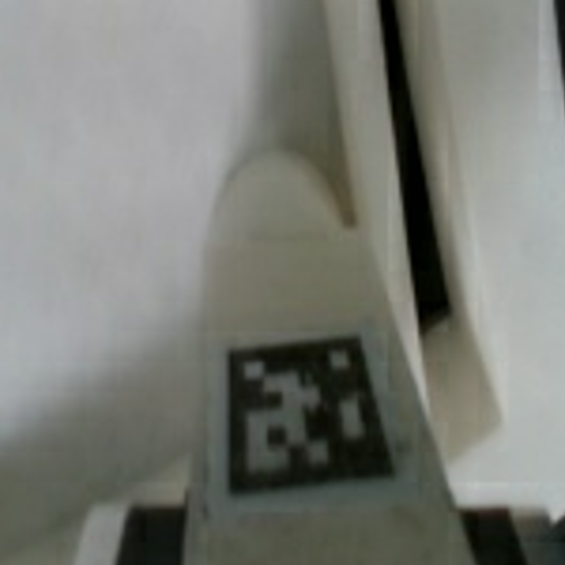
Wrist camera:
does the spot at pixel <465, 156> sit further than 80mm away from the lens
Yes
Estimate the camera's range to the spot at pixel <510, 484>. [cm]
About 12.9cm
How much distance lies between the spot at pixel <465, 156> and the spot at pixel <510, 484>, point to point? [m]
About 0.044m
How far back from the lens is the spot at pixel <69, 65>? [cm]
About 12.5cm
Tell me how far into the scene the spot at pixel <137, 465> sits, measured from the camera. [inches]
About 5.4in
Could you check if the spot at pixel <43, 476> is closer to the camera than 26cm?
Yes
